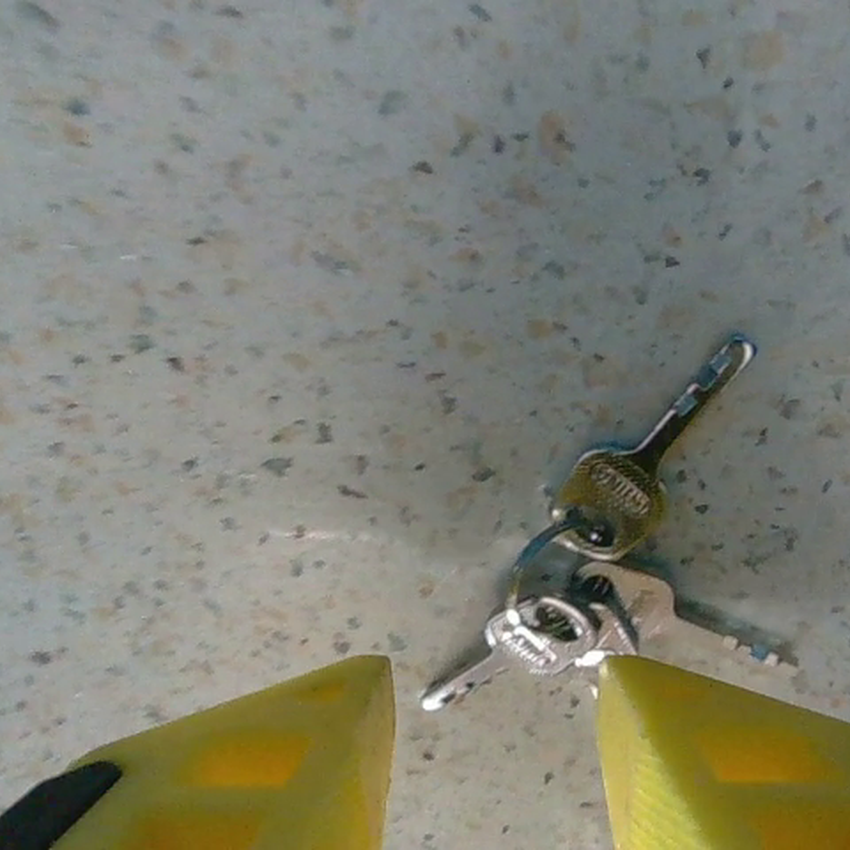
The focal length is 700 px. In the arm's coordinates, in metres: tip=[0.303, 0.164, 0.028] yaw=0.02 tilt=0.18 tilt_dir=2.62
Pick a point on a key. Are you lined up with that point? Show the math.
Key: at (613, 486)
Spot straight below the gripper: (511, 610)
Gap right in the image ≈ 0.014 m
Gap up in the image ≈ 0.024 m
Image right, in the arm's axes = (cos(yaw), sin(yaw)) = (cos(0.02), sin(0.02)) = (1.000, 0.020)
Image up, in the arm's axes = (-sin(yaw), cos(yaw)) = (-0.020, 1.000)
Move = gap right · image right + gap up · image up = 0.014 · (1.000, 0.020) + 0.024 · (-0.020, 1.000) = (0.014, 0.024) m
Target = tip + move = (0.303, 0.164) + (0.014, 0.024) = (0.317, 0.188) m
Distance to move = √(0.014² + 0.024²) = 0.028 m
Lined up (within 0.02 m)? 0.028 ≥ 0.02, so no
